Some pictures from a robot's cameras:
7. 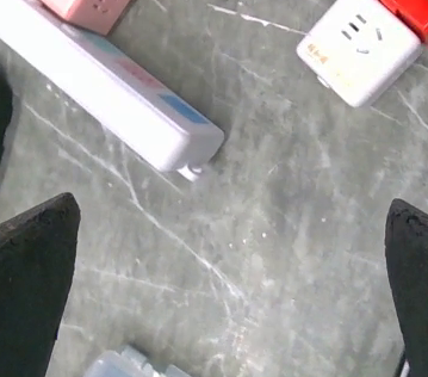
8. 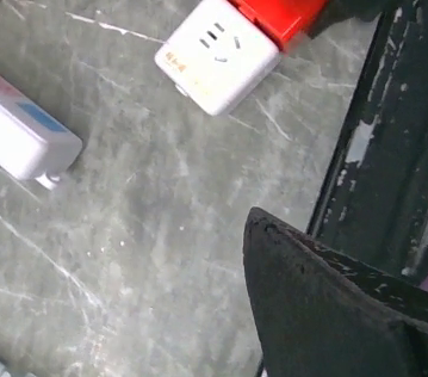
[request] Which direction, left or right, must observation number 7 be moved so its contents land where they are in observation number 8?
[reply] Left
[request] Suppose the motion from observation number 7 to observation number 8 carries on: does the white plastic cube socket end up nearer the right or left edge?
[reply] Left
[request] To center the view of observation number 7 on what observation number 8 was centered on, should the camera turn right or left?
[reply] Right
